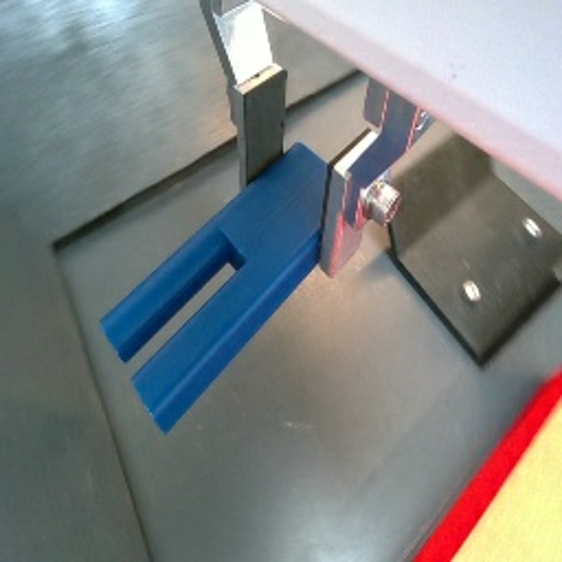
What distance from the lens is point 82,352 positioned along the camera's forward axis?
8.21 inches

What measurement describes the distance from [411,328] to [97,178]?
0.24 meters

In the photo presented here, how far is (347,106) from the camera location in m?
0.33

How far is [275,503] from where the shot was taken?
0.18m

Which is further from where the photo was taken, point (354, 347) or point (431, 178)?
point (431, 178)

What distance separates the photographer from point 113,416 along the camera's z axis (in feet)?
0.67

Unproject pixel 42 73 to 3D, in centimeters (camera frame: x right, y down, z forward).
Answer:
(-15.9, -10.8, 23.4)

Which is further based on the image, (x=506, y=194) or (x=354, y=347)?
(x=506, y=194)

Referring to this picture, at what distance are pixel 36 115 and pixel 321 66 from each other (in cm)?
23.9

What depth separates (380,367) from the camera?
22.0cm

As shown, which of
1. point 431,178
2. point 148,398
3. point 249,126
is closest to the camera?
point 148,398

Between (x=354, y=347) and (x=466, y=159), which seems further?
(x=466, y=159)

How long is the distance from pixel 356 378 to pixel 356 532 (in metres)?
0.07

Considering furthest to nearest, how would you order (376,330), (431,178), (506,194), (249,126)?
(506,194) > (431,178) > (376,330) > (249,126)

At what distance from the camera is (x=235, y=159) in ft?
0.98

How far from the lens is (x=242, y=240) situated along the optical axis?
0.15 metres

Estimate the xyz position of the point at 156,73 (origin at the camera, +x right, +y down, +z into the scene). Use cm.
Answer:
(-9.1, -12.2, 26.5)

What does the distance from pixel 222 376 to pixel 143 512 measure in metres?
0.07

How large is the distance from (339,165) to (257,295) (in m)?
0.05

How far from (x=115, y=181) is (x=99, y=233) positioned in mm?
32

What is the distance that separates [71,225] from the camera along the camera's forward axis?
24.8 centimetres

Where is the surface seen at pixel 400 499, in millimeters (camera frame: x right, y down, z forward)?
(69, 89, 187)

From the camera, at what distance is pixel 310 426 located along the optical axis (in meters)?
0.20
